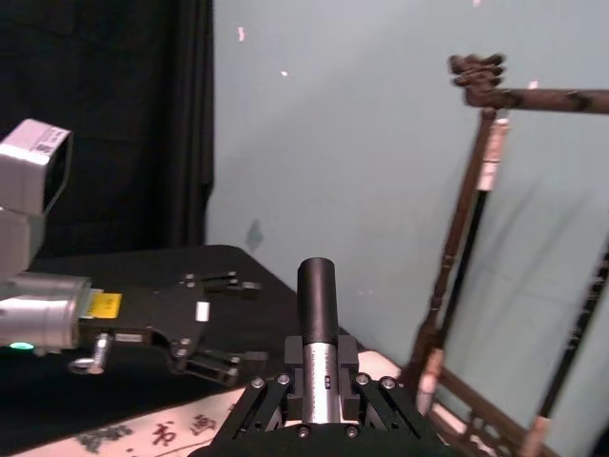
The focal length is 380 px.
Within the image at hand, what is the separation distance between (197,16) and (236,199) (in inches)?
16.73

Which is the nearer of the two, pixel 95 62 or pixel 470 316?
pixel 470 316

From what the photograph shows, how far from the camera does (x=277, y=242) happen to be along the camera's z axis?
697 mm

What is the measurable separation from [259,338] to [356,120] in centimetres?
33.8

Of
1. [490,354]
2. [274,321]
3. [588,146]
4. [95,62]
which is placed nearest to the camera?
[588,146]

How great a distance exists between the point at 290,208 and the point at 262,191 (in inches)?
3.89

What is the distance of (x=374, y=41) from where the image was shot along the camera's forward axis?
50.7 centimetres

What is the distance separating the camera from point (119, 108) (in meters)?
0.882

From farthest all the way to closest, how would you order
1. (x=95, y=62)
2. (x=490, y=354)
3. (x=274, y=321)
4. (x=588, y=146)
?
(x=95, y=62)
(x=274, y=321)
(x=490, y=354)
(x=588, y=146)

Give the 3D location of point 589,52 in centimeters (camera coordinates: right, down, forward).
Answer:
(25.0, -15.6, 32.7)

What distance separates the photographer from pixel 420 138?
462mm

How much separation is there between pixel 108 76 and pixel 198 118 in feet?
0.726

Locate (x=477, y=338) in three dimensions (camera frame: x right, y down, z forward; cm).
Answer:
(18.8, 12.0, 40.8)

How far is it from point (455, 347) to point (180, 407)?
1.008ft

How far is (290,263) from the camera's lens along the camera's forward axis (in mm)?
667

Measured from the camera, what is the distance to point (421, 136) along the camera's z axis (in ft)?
1.511

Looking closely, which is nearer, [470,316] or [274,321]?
[470,316]

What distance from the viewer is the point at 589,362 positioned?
0.322 m

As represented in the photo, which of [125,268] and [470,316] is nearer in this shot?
[470,316]

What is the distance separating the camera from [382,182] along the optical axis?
1.667ft

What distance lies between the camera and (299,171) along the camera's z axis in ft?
2.092

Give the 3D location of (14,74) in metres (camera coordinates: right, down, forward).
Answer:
(-0.590, -0.314, 0.751)

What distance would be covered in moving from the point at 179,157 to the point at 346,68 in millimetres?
508
